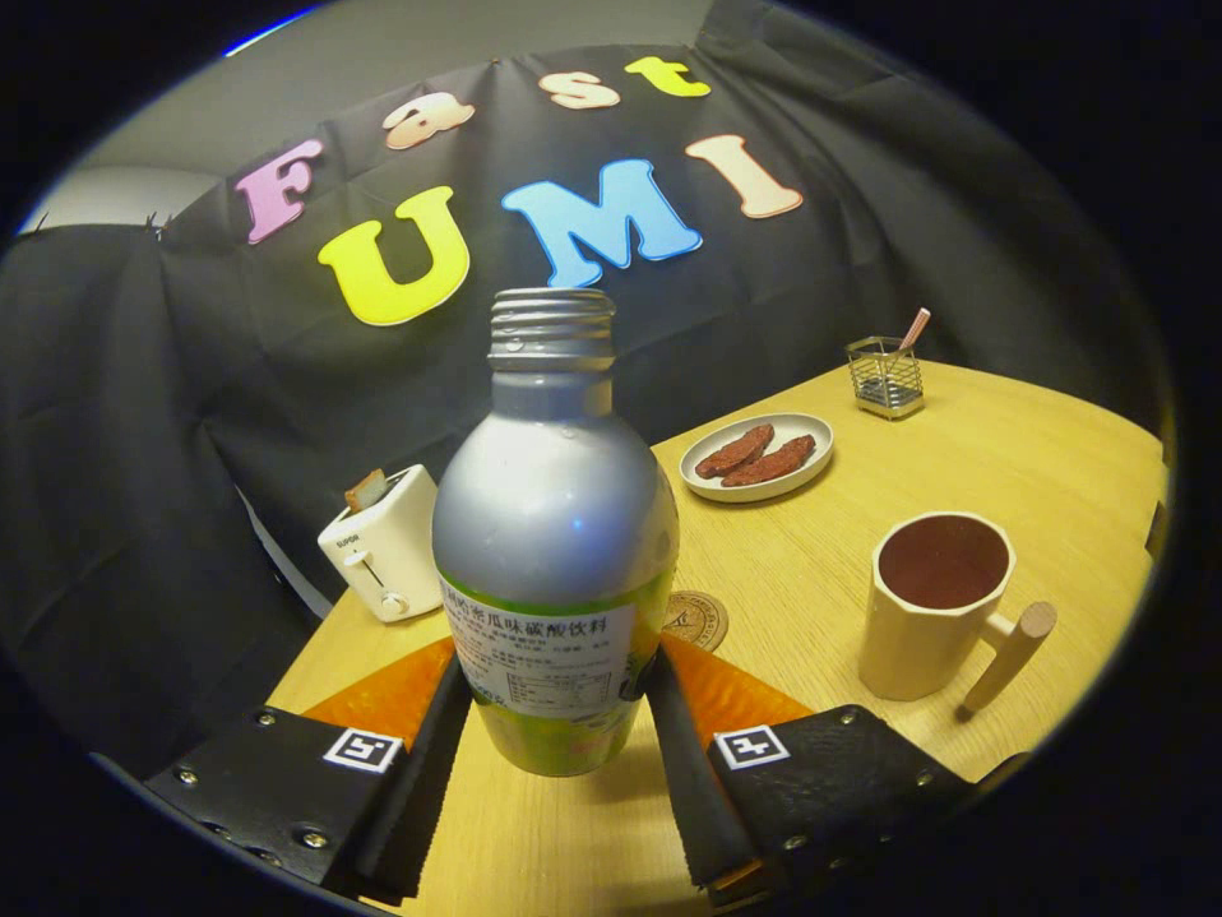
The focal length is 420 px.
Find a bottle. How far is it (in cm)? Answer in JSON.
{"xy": [556, 513], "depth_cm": 8.2}
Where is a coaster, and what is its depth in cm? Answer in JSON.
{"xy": [698, 621], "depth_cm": 30.2}
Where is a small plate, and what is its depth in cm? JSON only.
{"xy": [795, 424], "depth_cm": 50.1}
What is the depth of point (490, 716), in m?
0.117
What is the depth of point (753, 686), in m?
0.095
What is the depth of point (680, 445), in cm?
66.0
